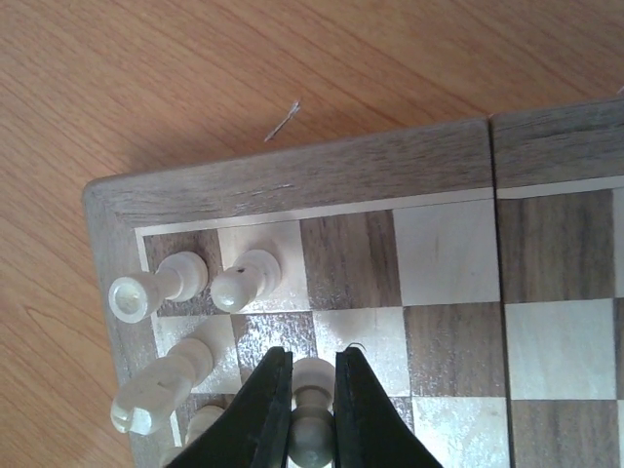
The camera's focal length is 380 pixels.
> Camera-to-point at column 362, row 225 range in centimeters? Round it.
about 12 cm
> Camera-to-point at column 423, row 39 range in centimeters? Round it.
about 13 cm
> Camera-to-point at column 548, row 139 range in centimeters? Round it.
about 10 cm
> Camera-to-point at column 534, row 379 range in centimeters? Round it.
about 11 cm
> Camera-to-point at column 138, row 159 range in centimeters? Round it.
about 16 cm
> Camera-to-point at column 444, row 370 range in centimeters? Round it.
about 12 cm
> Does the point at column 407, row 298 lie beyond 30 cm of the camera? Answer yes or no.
no
